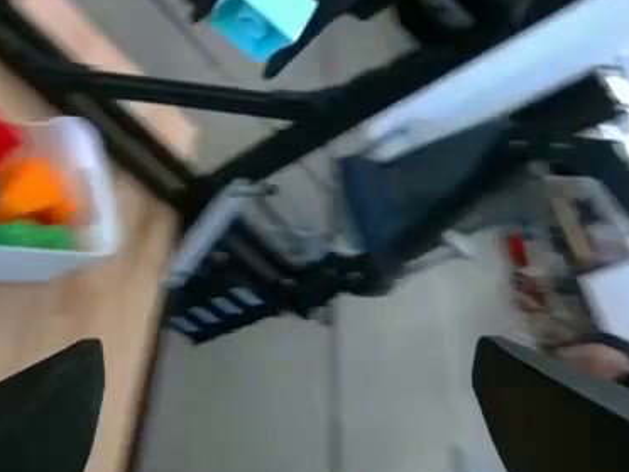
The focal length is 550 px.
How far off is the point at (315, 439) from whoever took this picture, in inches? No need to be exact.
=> Estimated at 88 in.
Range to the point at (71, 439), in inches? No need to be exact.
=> 3 in, roughly.
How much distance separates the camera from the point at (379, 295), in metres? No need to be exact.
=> Estimated at 0.80 m.
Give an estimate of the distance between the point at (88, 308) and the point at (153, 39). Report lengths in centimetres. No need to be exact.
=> I'd say 226 cm.
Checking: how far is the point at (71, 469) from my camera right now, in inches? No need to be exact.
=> Looks like 3 in.
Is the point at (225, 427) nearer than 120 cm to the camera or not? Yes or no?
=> no
